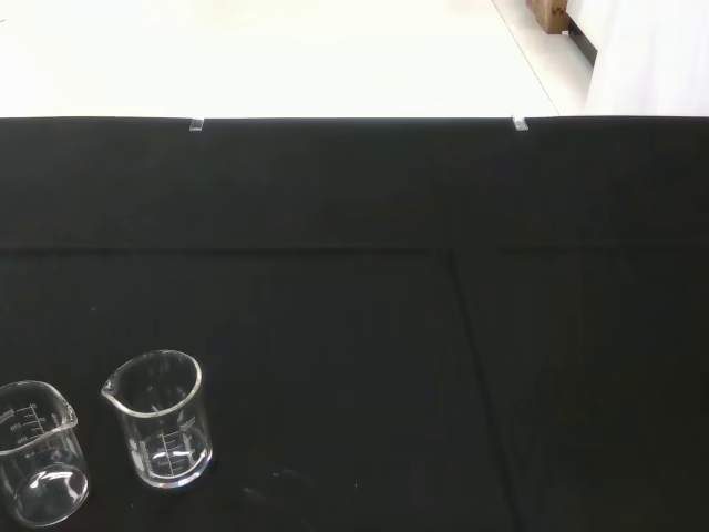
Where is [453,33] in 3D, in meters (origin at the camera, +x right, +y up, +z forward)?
(0.362, 0.881, 2.561)

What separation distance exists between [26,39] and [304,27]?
97.7cm

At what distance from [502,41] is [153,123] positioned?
1824mm

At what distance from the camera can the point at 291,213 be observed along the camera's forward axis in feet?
2.817

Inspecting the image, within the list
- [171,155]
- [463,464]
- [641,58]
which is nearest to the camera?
[463,464]

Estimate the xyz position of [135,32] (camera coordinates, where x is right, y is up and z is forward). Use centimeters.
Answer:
(-79.7, 84.6, 245.6)

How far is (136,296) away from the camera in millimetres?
733

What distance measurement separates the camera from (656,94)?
151.0cm

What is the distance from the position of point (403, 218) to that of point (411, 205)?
0.108 ft

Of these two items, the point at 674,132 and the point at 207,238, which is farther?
the point at 674,132

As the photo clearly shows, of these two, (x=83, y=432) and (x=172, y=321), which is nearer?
(x=83, y=432)

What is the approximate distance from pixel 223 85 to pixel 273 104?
0.206m

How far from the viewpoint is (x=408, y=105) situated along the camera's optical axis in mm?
2107

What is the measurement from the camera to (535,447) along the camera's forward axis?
1.959ft

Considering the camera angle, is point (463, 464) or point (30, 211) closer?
point (463, 464)

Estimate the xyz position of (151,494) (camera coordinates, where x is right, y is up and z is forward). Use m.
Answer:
(-0.167, -0.184, 0.552)

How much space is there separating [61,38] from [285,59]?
31.50 inches

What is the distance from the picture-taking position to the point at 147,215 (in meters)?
0.847

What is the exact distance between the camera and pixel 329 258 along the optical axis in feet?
2.593

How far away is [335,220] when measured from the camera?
2.783ft

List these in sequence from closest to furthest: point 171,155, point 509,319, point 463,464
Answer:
point 463,464 → point 509,319 → point 171,155

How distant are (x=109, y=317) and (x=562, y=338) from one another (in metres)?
0.468

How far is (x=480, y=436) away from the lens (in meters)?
0.604
